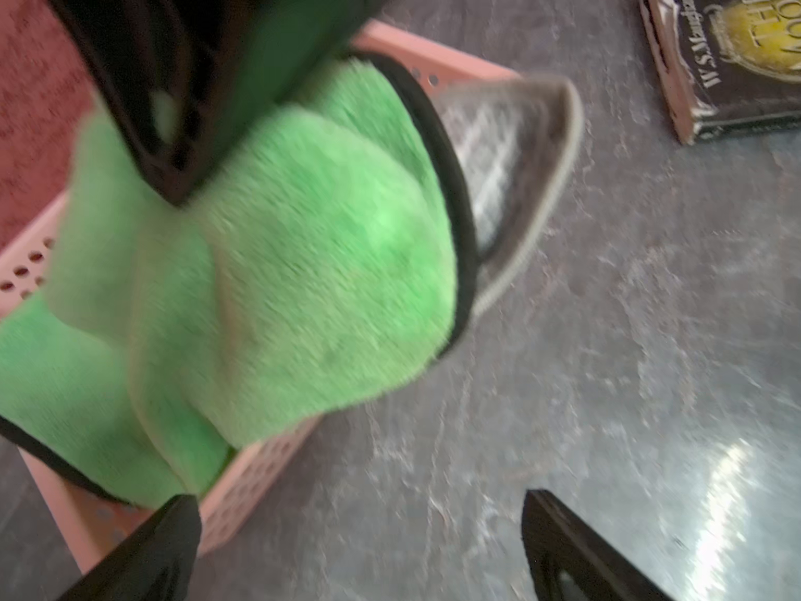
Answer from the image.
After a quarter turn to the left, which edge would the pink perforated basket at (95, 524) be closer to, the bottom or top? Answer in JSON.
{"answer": "bottom"}
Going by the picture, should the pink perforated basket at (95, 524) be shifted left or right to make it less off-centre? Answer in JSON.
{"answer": "right"}
